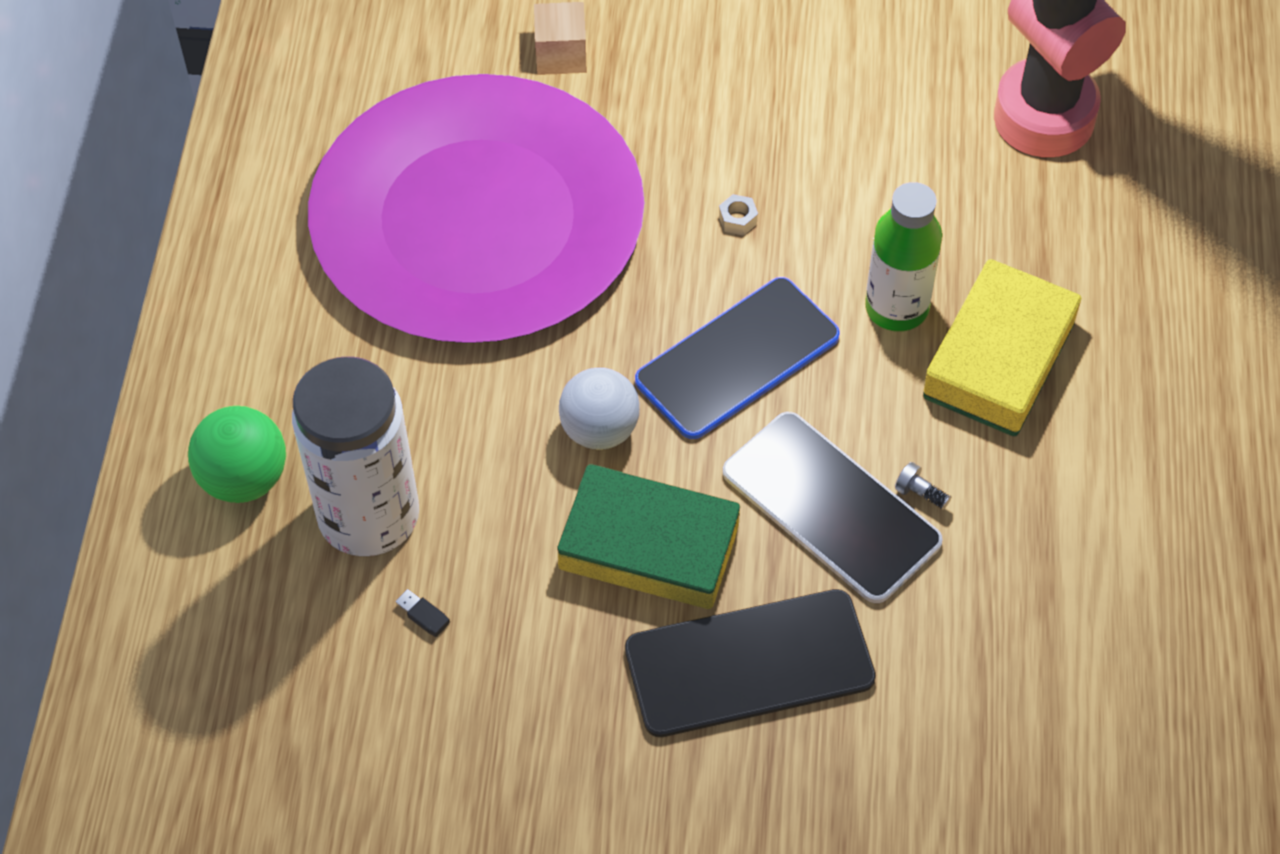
> What's the z-distance of the phone near (832,507) from the camera?
5.0 ft
> What's the range from the camera to the bolt near (920,486)?
5.0 ft
> How far away does the ball near (599,408) sit from the point where this was shot?
5.0 ft
> Relative to the camera, is pixel (197,68) farther off than pixel (1167,557)?
yes
